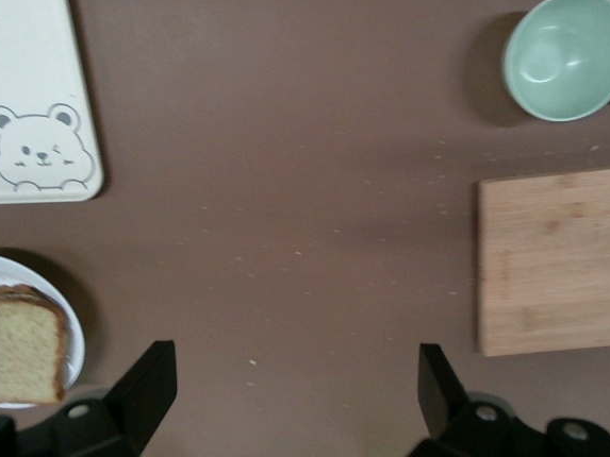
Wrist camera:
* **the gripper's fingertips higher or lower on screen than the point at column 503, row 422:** Higher.
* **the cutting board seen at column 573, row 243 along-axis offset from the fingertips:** 320 millimeters.
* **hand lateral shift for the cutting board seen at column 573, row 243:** 306 millimeters to the right.
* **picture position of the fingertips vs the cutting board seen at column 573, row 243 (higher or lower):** Lower.
